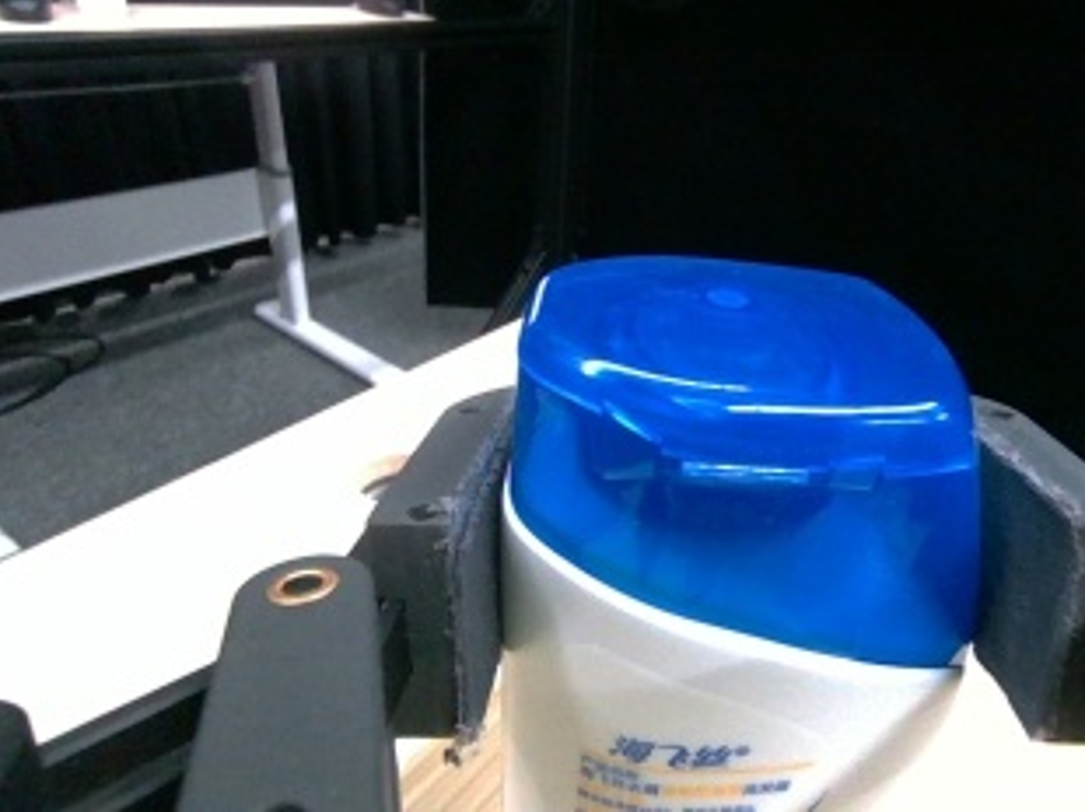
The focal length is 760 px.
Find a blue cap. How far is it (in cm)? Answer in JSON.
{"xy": [747, 449], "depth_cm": 7.0}
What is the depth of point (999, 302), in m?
1.127
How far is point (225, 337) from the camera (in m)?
1.725
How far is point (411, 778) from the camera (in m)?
0.293
